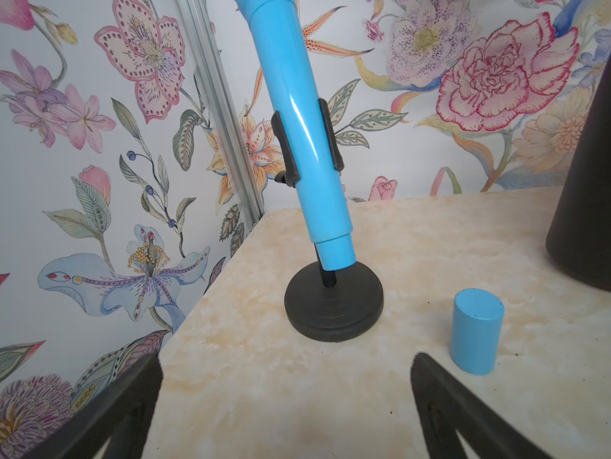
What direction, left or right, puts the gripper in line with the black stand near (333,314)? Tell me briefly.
Pretty sure it's right.
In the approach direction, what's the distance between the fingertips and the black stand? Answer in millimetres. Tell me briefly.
Estimated 129 millimetres.
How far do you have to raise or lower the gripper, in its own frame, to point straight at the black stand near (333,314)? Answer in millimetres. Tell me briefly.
It's 104 millimetres down in the gripper's frame.
